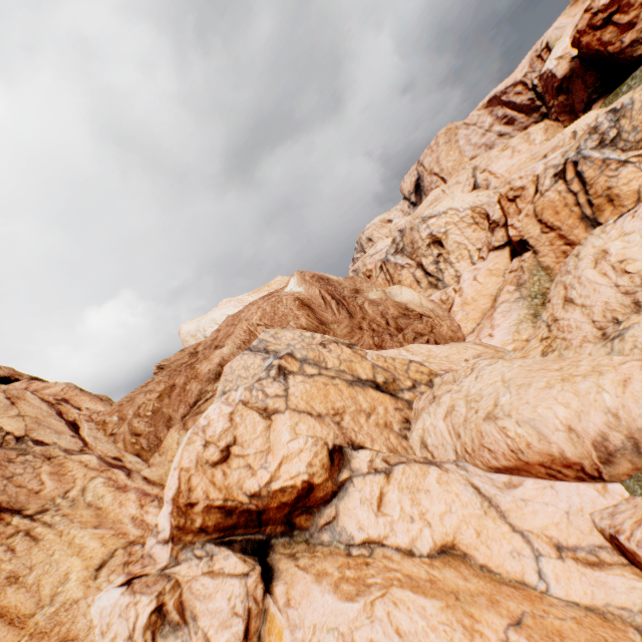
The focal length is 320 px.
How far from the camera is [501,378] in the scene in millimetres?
8773

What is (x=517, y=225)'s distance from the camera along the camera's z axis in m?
25.1

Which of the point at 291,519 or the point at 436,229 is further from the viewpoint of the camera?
the point at 436,229

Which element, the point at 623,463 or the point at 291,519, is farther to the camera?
the point at 291,519

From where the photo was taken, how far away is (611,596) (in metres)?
5.27

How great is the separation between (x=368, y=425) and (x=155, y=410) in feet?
37.1

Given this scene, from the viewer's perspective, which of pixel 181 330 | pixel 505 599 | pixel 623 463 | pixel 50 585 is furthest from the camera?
pixel 181 330

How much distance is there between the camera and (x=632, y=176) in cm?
1792

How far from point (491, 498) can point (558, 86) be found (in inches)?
2939

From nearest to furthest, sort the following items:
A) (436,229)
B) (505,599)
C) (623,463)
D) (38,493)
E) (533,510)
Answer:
(505,599) < (623,463) < (533,510) < (38,493) < (436,229)

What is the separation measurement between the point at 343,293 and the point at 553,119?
221ft

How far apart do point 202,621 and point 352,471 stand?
4493mm

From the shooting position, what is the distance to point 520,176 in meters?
25.7

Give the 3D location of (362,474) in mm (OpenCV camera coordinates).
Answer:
(1106, 4092, 8531)

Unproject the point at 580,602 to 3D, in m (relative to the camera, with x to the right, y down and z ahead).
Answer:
(4.44, 4.81, 5.49)

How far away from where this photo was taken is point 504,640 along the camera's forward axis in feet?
16.4

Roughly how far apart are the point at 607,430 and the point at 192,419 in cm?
1308

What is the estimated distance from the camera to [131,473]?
12.5m

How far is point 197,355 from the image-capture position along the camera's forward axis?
20.0 m

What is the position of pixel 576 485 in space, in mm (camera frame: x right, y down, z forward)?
(5216, 3351, 6559)

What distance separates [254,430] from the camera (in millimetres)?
9547

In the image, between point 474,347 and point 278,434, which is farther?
point 474,347

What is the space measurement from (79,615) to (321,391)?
7828mm
